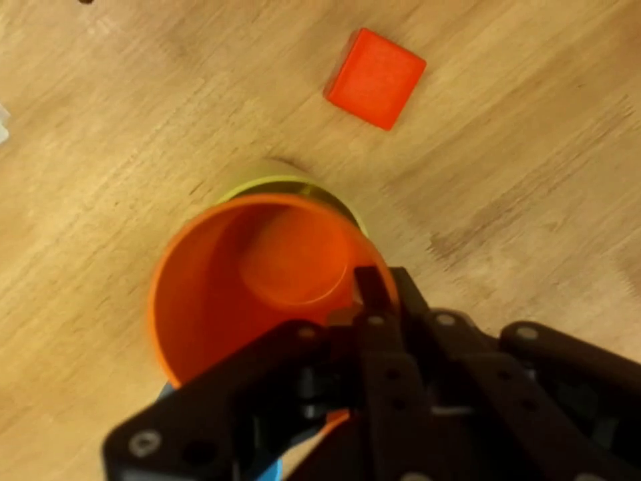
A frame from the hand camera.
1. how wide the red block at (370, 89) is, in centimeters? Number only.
3.6
